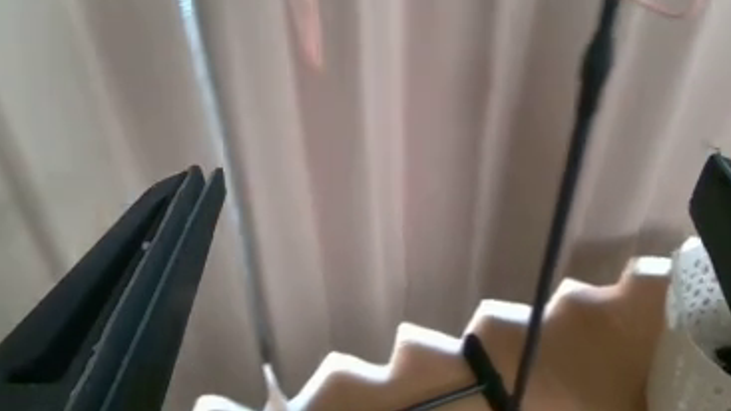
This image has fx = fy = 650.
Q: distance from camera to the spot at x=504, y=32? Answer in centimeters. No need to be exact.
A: about 89 centimeters
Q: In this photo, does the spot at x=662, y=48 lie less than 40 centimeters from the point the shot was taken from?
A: no
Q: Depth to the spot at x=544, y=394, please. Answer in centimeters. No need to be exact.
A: about 132 centimeters
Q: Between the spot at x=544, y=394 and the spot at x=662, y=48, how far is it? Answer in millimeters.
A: about 711 millimeters
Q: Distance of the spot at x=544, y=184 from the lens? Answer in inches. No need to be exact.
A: about 47 inches
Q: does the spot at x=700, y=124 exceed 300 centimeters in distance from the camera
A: no
